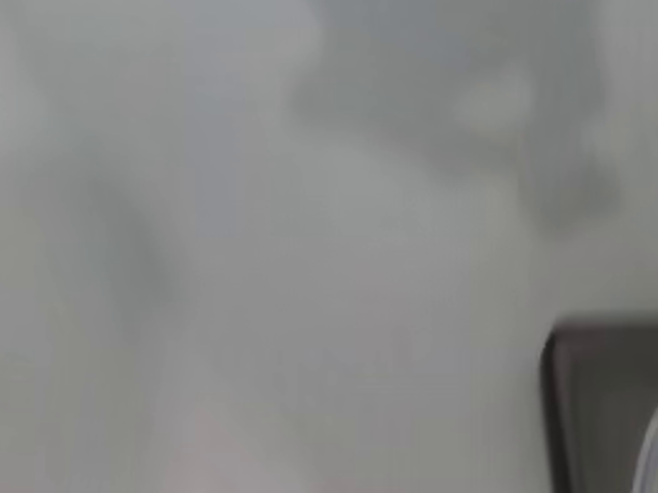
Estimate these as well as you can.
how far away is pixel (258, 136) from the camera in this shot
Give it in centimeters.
41.9 centimeters
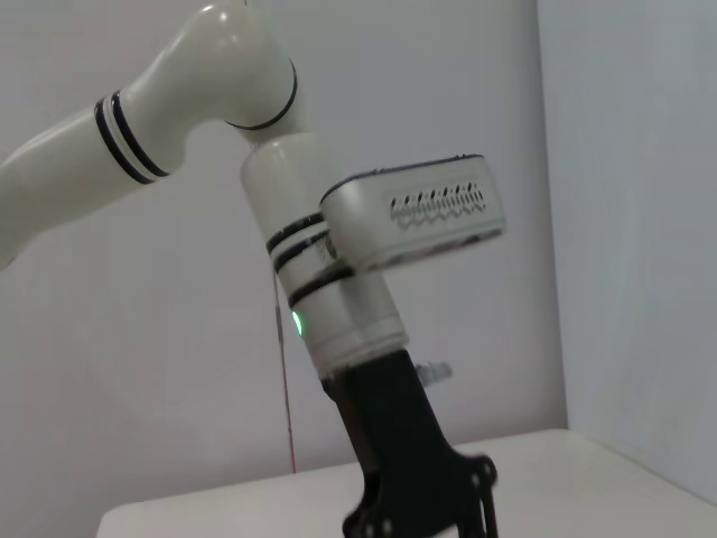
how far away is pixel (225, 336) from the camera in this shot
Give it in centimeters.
78.2 centimeters
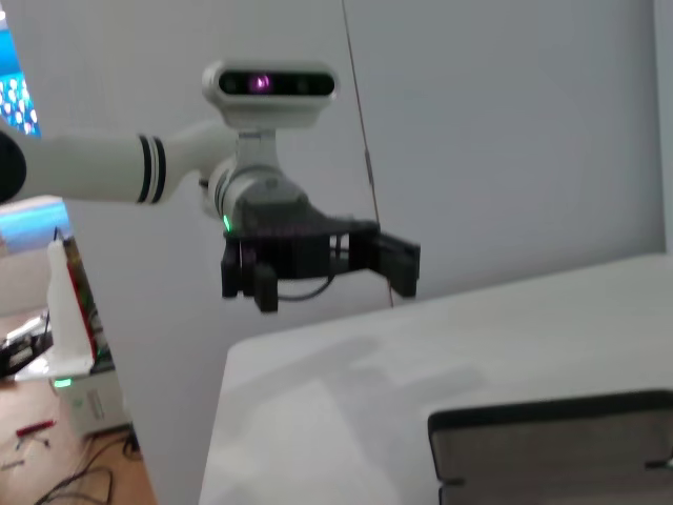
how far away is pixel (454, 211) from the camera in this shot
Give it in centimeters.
78.8 centimeters
